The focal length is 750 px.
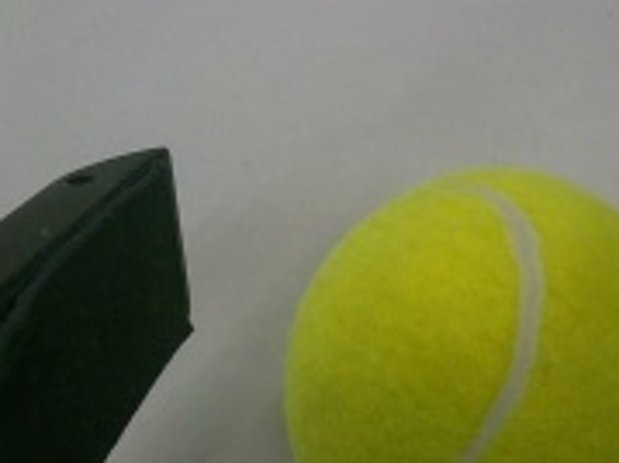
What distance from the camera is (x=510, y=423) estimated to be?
89 millimetres

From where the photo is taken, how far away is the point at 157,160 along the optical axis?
0.096m

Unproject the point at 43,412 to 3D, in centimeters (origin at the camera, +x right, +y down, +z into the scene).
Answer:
(-2.3, 1.6, 7.5)

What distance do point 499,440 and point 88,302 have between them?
0.159 feet

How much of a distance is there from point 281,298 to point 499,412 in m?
0.073

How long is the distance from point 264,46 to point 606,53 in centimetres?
8.7

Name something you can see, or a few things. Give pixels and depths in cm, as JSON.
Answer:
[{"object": "ball", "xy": [506, 374], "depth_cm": 9.0}]

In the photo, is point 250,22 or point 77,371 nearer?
point 77,371

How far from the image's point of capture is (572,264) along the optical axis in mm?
95

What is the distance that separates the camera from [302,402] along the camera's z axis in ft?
0.354

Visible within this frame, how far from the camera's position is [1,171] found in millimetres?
159

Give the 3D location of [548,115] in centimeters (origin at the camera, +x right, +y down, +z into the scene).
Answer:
(5.8, -2.8, 17.5)

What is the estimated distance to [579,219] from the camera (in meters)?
0.101

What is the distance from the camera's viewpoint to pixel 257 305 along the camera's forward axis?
0.155 m

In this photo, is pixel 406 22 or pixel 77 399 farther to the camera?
pixel 406 22

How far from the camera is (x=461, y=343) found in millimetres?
92
